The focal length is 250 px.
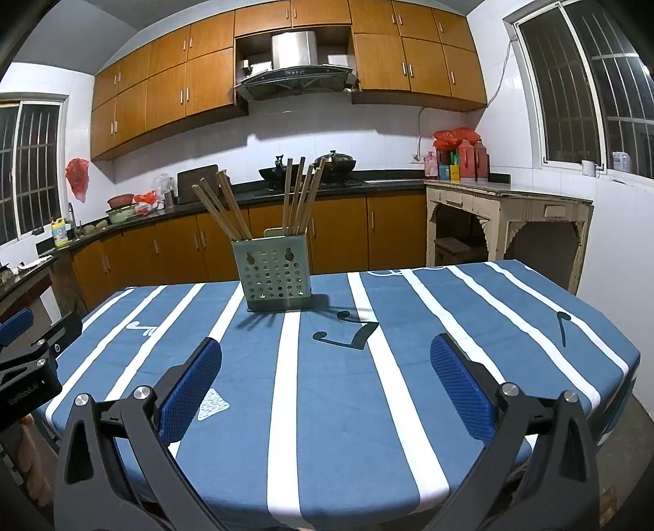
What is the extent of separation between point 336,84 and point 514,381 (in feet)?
6.832

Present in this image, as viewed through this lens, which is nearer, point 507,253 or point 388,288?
point 388,288

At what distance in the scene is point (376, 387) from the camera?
273mm

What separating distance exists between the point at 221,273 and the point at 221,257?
0.120 metres

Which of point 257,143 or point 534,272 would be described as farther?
point 257,143

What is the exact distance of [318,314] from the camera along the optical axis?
0.444 metres

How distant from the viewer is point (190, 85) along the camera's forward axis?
4.426 feet

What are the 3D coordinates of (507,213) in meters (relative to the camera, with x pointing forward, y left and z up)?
(0.774, -0.694, 0.198)

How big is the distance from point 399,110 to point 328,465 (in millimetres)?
2324

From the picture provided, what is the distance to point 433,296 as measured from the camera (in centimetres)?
46.8

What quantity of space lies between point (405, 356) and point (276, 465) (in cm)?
21.7

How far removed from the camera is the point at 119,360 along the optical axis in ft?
0.993

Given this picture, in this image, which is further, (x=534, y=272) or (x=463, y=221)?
(x=463, y=221)

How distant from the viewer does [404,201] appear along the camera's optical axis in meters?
1.542

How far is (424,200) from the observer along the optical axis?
5.055 ft

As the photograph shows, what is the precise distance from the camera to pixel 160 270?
1.640 m

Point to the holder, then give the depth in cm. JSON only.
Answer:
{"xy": [275, 272], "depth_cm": 43.8}

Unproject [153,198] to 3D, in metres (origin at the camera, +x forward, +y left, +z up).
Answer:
(1.895, 1.623, 0.622)
